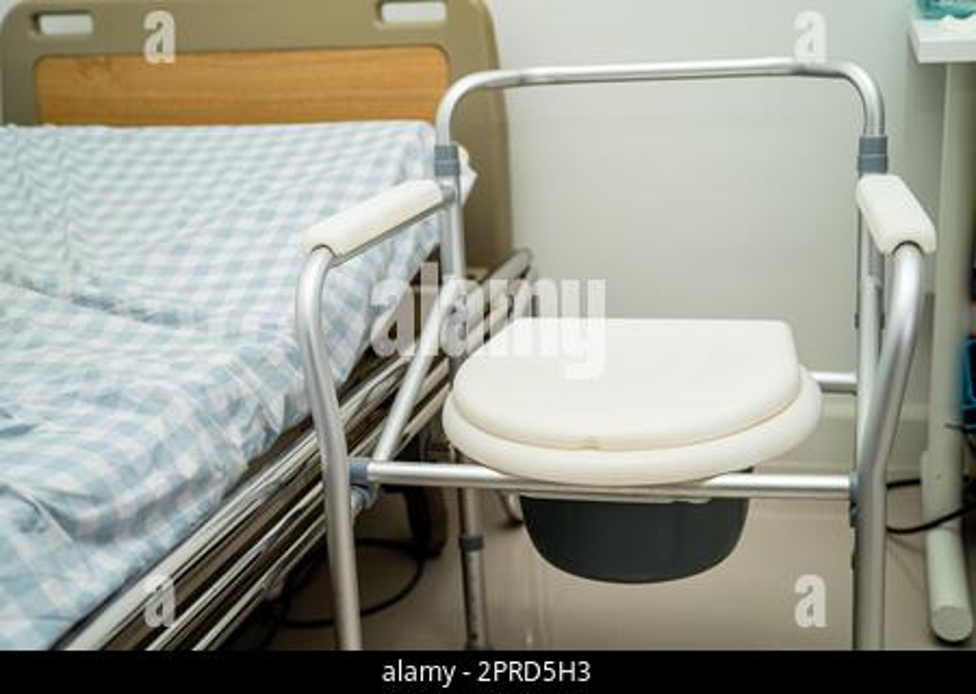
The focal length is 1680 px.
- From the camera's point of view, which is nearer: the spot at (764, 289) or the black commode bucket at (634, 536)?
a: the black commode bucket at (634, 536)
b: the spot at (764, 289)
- a
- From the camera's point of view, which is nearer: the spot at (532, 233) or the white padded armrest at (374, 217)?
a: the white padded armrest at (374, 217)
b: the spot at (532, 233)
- a
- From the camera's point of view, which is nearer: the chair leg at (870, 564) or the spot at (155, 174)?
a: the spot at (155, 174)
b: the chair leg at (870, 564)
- b
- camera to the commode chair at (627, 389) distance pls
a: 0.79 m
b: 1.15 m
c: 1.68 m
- c
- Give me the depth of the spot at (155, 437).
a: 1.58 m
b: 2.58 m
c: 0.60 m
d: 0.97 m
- a
